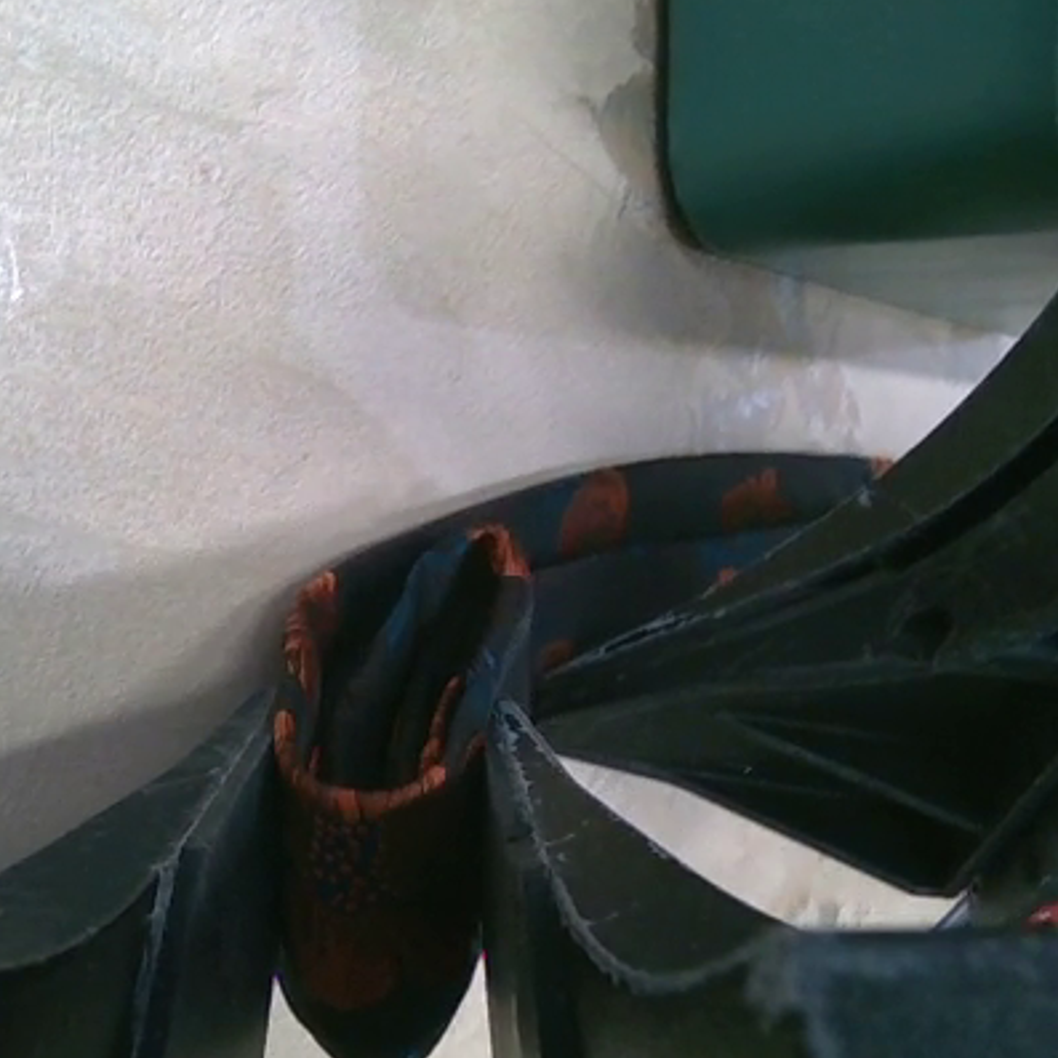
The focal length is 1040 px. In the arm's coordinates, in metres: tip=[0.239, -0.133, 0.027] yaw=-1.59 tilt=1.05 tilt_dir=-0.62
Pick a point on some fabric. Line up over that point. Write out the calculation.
Fabric: at (438, 624)
Spot straight below the gripper: (383, 713)
Gap right in the picture ≈ 0.014 m
Gap up in the picture ≈ 0.011 m
Picture right, in the arm's axes = (cos(yaw), sin(yaw)) = (cos(-1.59), sin(-1.59)) = (-0.019, -1.000)
Picture up, in the arm's axes = (-sin(yaw), cos(yaw)) = (1.000, -0.019)
Move = gap right · picture right + gap up · picture up = 0.014 · (-0.019, -1.000) + 0.011 · (1.000, -0.019) = (0.011, -0.014) m
Target = tip + move = (0.239, -0.133) + (0.011, -0.014) = (0.250, -0.147) m
Distance to move = √(0.011² + (-0.014)²) = 0.018 m
Lined up to begin with (within 0.02 m)? 0.018 < 0.02, so yes
